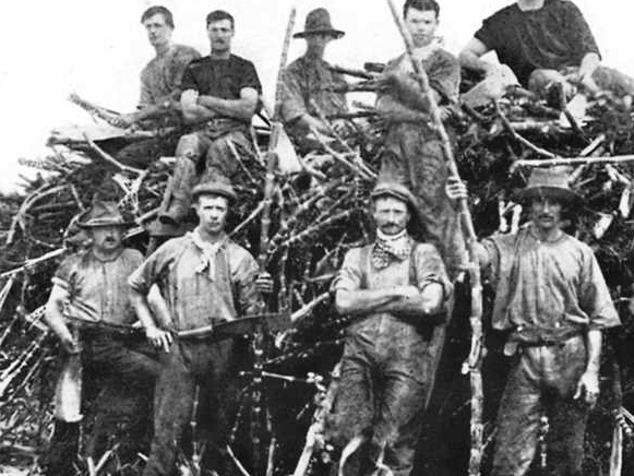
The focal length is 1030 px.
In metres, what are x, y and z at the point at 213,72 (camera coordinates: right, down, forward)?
(-0.76, -1.22, 7.68)

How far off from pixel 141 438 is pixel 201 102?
2451 mm

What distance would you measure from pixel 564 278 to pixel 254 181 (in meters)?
2.55

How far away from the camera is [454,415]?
253 inches

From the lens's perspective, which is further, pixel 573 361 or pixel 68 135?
pixel 68 135

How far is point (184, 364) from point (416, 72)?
228 centimetres

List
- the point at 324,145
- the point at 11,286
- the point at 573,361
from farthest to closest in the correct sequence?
the point at 11,286, the point at 324,145, the point at 573,361

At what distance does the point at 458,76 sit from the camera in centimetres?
656

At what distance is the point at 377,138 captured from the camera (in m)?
7.02

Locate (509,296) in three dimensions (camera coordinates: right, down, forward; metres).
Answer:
(1.10, 0.33, 5.83)

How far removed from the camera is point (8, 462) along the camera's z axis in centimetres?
779

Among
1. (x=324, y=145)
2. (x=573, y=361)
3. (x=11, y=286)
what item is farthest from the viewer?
(x=11, y=286)

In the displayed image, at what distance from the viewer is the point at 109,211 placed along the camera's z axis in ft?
23.4

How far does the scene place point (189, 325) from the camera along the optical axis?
6.40 m

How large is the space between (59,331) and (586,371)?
3.50 m

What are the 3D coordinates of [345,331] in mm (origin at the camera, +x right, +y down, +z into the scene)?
(169, 555, 6107)

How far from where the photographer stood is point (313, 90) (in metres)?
8.19

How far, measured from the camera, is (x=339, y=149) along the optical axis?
23.2 feet

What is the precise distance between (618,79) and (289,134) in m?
2.45

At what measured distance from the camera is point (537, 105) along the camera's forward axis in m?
6.67

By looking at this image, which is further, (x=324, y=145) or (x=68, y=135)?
(x=68, y=135)

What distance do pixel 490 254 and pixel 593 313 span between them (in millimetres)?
670

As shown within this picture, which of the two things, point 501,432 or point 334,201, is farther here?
point 334,201
